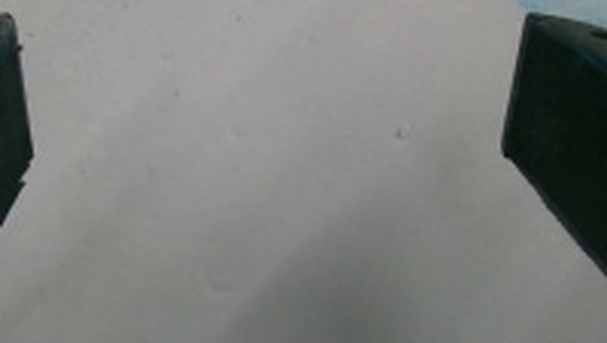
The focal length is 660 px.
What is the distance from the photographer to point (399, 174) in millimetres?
143

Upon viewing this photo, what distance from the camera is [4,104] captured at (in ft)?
0.299

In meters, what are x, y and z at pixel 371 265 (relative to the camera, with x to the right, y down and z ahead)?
(0.013, 0.018, 0.136)

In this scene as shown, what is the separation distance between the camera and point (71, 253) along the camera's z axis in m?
0.144

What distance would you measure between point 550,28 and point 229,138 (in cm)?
7.8

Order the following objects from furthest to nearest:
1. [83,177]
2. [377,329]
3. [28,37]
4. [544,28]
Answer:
[28,37] → [83,177] → [377,329] → [544,28]

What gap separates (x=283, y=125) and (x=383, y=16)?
0.038 meters

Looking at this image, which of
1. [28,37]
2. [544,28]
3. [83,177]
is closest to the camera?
[544,28]

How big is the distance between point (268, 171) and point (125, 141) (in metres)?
0.036

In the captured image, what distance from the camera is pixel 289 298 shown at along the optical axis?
0.135m

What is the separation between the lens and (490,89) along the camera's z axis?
0.150 m

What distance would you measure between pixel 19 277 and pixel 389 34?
0.102 m

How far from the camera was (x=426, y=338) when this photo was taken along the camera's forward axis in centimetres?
12.9

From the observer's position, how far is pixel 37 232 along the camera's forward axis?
0.147m

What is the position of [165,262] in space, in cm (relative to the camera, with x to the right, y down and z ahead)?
(-3.0, 1.9, 14.1)

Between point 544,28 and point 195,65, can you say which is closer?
point 544,28

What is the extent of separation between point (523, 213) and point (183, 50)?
88 millimetres

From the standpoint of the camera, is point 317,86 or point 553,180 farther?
point 317,86

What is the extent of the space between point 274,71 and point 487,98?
0.049 metres

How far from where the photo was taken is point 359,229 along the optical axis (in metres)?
0.139

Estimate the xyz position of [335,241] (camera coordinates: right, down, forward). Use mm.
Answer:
(6, 14, 139)

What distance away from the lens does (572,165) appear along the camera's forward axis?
0.312ft
